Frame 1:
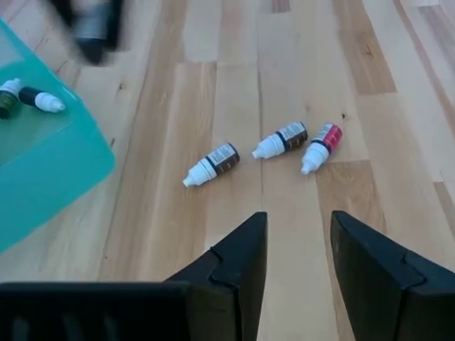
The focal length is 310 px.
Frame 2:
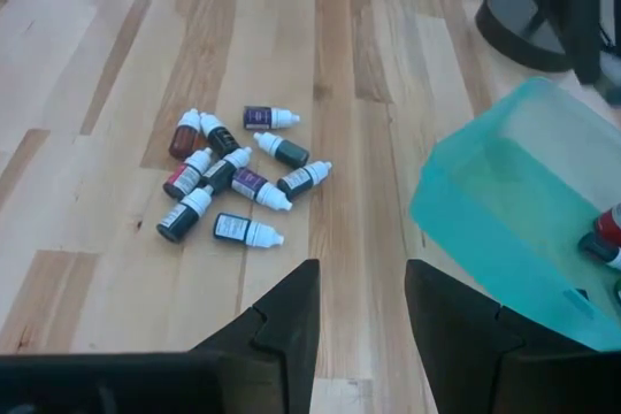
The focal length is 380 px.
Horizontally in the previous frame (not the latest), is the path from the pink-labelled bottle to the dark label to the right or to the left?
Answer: Left.
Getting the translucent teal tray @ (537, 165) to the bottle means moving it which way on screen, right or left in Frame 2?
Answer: Left.
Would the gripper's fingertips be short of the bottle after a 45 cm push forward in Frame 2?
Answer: No.
